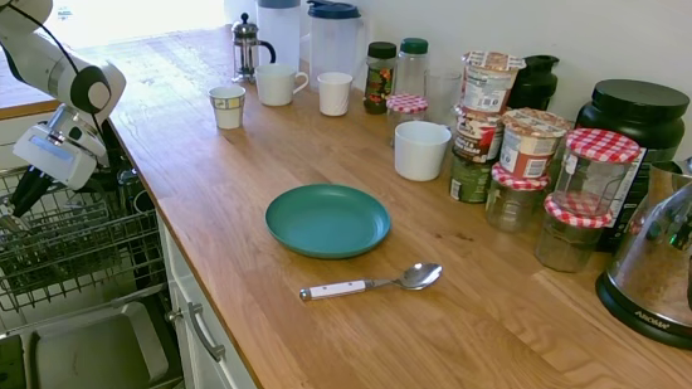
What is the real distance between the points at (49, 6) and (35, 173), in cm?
37.8
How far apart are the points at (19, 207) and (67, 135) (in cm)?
16.9
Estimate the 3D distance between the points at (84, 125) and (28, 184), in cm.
16.2
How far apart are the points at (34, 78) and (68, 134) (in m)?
0.113
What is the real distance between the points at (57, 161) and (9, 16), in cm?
33.1
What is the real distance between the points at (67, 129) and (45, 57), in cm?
13.5
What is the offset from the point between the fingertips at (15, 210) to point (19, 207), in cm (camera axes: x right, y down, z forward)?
1.4, -0.7, -1.2
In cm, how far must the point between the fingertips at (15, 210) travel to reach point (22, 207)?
2.0
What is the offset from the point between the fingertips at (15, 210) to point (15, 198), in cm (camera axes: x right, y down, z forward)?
0.1, -2.5, -0.2
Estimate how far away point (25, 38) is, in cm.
86.7
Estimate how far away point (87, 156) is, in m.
0.942
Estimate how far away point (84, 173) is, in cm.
94.2
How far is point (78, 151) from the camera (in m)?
0.925
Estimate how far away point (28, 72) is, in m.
0.891
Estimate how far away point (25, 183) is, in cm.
96.7
